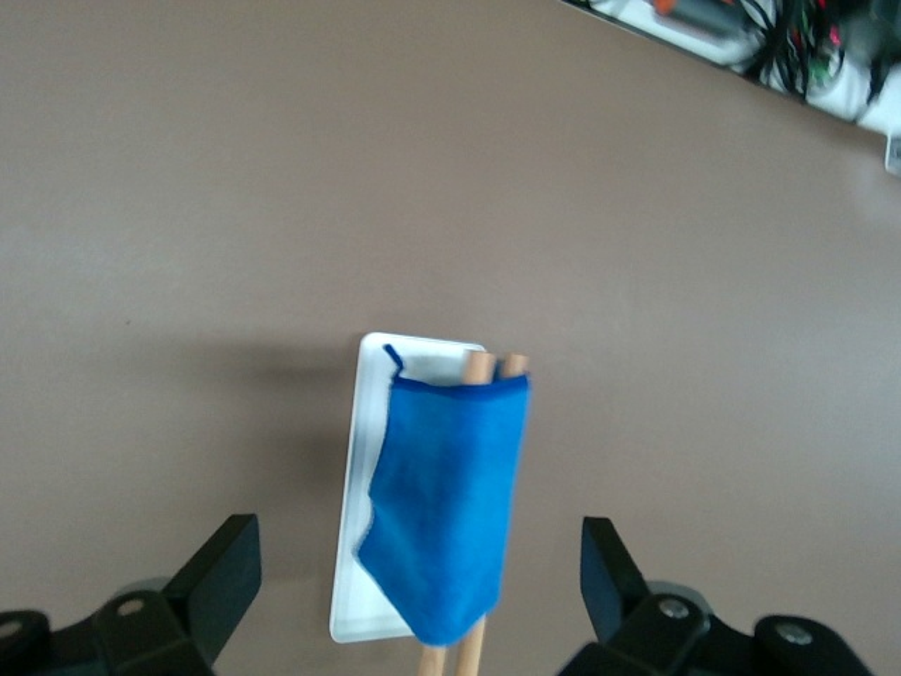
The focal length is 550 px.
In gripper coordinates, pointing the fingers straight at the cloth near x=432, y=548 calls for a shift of 0.3 cm left and 7.1 cm down.
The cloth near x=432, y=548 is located 16.4 cm from the end effector's fingertips.
